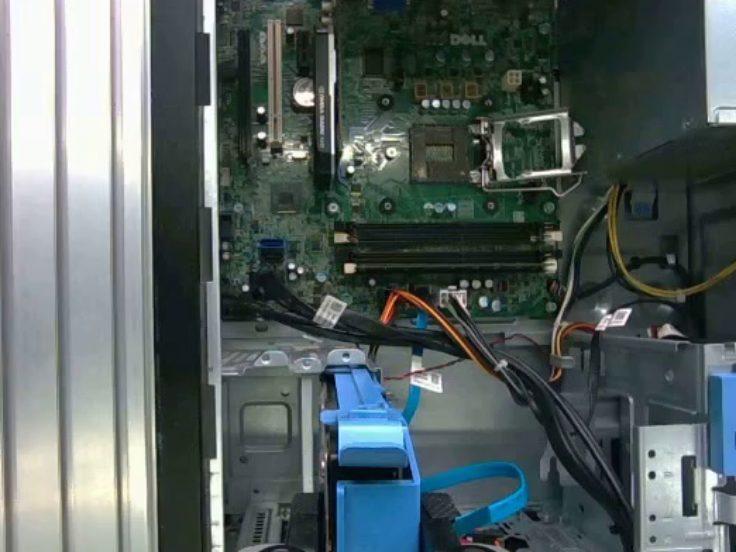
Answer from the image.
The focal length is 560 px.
Comparing the surface at (x=512, y=92) with the blue caddy at (x=372, y=503), the object at greater depth is the surface at (x=512, y=92).
The scene depth at the surface at (x=530, y=303) is 0.412 m.
The photo places the surface at (x=708, y=40) at a depth of 0.283 m.
The vector from the surface at (x=295, y=173) to the blue caddy at (x=372, y=503) has a length of 0.297 m.
Judging by eye, the surface at (x=66, y=82) is 0.400 m from the camera.
The depth of the surface at (x=295, y=173) is 0.395 m.
Measured from the camera, the surface at (x=560, y=35) is 0.425 m away.
